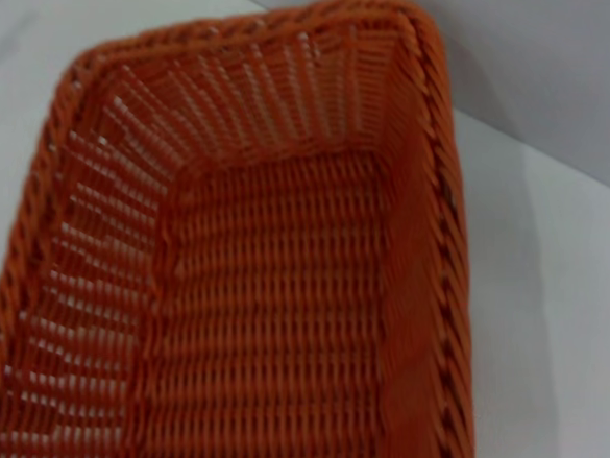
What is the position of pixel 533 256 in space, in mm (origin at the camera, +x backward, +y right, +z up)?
(-355, 128, -15)

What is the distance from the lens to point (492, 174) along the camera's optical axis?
38.3 centimetres

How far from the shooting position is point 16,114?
51.5cm

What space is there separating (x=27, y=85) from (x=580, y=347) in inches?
17.87

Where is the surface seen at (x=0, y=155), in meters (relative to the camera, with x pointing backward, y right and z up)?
(-0.500, -0.237, 0.057)

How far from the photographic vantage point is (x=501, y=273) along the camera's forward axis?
0.36m

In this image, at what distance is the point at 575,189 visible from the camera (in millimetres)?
365

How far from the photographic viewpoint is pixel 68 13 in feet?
1.78

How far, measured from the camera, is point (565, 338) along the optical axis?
33.3 cm

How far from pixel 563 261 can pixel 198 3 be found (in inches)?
13.29

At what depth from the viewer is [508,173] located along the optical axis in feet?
1.25

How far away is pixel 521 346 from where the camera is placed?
337 millimetres

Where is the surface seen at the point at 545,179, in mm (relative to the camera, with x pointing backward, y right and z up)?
(-373, 142, 29)

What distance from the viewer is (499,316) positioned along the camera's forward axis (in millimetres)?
346
